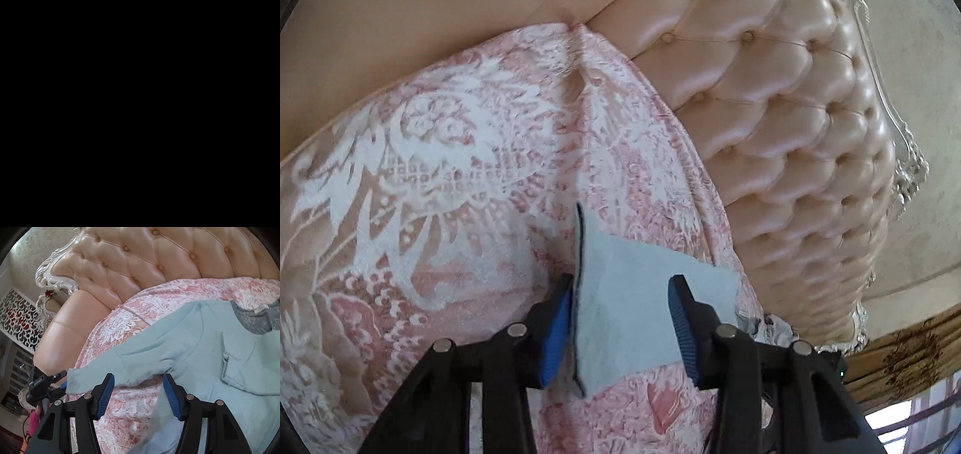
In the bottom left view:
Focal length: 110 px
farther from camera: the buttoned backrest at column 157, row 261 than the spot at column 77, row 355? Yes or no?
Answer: No
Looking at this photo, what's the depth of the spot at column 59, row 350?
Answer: Its depth is about 39.9 centimetres.
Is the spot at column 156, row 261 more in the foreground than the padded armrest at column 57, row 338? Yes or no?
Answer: Yes
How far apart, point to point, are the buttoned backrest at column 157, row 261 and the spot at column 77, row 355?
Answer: Around 51.5 centimetres, point to point.
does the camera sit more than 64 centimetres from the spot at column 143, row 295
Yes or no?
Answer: No
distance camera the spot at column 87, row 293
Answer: Maybe 49.3 centimetres.
